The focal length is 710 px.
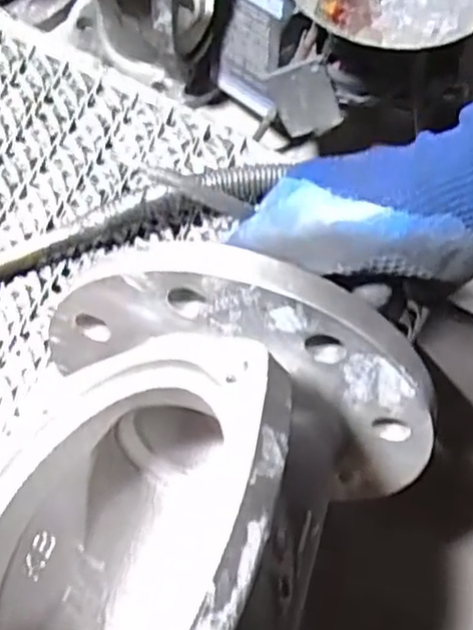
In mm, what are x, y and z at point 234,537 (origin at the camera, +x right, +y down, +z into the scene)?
(0, 67, 215)

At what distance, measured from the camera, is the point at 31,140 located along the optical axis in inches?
20.41

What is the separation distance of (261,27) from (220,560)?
52.4 cm

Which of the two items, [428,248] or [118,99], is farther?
[118,99]

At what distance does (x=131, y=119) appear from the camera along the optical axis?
51.8 cm

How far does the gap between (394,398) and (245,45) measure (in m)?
0.447

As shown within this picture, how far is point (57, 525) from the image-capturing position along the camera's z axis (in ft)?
1.080

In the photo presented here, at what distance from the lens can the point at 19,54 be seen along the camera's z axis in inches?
21.02

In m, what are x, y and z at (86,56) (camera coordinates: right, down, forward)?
(-0.109, -0.189, 0.528)

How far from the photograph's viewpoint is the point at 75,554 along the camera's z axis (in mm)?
335

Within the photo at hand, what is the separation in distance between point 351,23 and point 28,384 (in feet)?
1.069

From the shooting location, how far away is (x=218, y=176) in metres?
0.467

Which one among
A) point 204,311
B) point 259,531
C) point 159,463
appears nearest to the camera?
point 259,531

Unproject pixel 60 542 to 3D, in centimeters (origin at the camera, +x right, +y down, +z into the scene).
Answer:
(-7.9, 10.3, 33.0)

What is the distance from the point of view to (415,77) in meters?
0.608

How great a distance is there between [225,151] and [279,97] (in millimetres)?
148

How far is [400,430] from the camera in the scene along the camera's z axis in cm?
33.1

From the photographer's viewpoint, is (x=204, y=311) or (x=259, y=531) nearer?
(x=259, y=531)

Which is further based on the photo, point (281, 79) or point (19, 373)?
point (281, 79)

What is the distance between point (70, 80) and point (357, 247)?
33.7 centimetres

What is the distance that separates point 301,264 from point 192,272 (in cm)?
4.4

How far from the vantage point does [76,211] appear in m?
0.502

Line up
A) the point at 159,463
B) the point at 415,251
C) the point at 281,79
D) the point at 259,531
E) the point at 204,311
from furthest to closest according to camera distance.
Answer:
the point at 281,79, the point at 159,463, the point at 204,311, the point at 415,251, the point at 259,531
